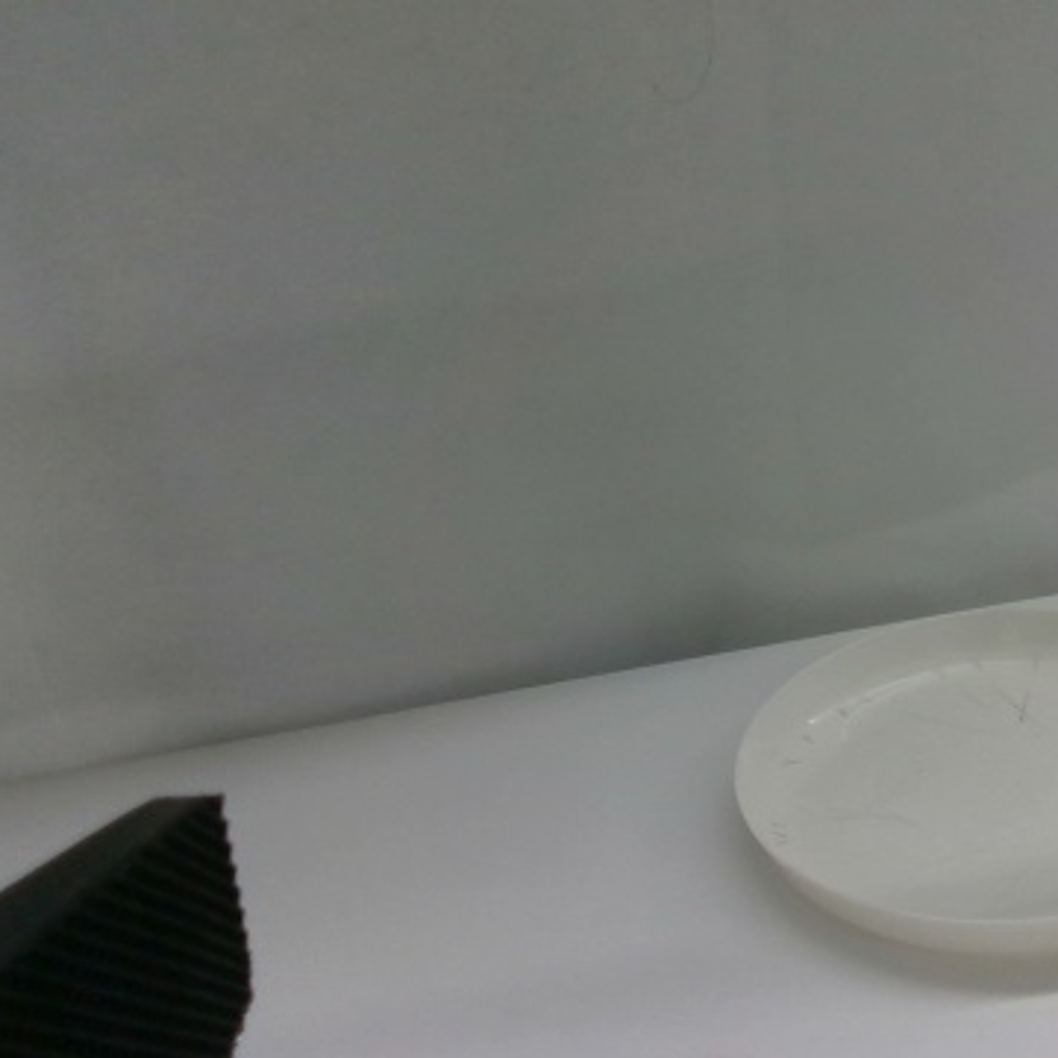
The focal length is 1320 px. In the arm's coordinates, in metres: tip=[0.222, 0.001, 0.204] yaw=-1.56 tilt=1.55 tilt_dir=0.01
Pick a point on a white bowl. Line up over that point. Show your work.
White bowl: pixel (1015, 768)
Spot straight below the gripper: below the picture
Offset right in the picture ~ 0.062 m
Offset up in the picture ~ 0.300 m
Picture right, in the arm's axes = (cos(yaw), sin(yaw)) = (cos(-1.56), sin(-1.56)) = (0.011, -1.000)
Picture up, in the arm's axes = (-sin(yaw), cos(yaw)) = (1.000, 0.011)
Move = offset right * picture right + offset up * picture up = 0.062 * (0.011, -1.000) + 0.300 * (1.000, 0.011) = (0.301, -0.059) m
Target = tip + move = (0.222, 0.001) + (0.301, -0.059) = (0.523, -0.058) m
Distance to move = sqrt(0.301**2 + (-0.059)**2) = 0.307 m
Already lined up (within 0.02 m)? 0.307 >= 0.02, so no
